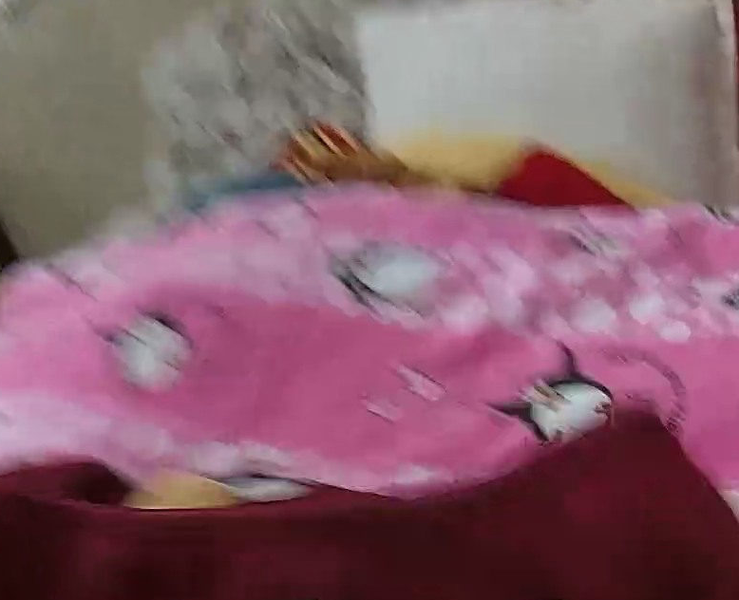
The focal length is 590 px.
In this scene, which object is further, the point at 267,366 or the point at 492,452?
the point at 267,366

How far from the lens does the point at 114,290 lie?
1.026 ft

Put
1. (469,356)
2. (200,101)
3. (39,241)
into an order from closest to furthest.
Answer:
(469,356)
(200,101)
(39,241)

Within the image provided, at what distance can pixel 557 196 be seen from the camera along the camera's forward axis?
0.457 metres

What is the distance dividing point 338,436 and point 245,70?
0.671 meters

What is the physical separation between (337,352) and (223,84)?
63.9 centimetres

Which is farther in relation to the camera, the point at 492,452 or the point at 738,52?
the point at 738,52

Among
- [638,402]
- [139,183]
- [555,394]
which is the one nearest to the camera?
[638,402]

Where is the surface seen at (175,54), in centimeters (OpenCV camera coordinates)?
(-28.9, -38.8, 80.6)

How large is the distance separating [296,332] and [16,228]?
165.3 centimetres

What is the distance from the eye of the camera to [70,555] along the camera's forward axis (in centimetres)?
15.6

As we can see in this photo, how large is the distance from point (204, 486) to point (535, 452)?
0.386ft

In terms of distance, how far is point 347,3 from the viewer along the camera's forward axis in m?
0.691

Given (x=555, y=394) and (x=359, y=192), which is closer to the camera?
(x=555, y=394)

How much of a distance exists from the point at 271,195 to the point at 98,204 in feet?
3.744

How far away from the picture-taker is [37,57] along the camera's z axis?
3.887 ft

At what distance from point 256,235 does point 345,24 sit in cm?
47.8

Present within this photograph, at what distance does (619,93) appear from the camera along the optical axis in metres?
0.501

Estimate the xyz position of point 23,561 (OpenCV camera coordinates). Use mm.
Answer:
(-116, 76, 155)

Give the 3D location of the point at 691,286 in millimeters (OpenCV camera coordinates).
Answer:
(149, -14, 249)

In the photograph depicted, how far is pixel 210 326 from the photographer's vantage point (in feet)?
0.895

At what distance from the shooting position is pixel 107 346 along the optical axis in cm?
27.3

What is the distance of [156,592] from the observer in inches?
5.74
